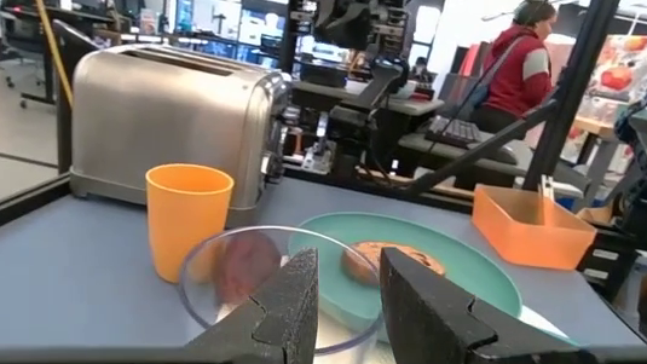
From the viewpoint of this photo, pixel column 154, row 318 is 33.2 centimeters away.
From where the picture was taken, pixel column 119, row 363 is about 3.3 centimeters away.
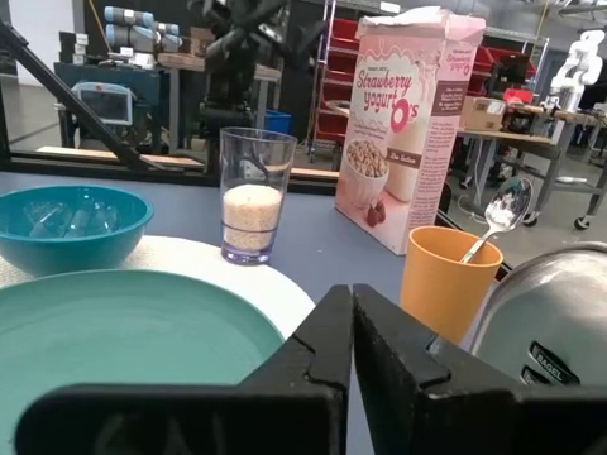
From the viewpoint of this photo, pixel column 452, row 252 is 37.7 centimeters away.
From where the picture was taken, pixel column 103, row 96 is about 242.2 centimeters away.
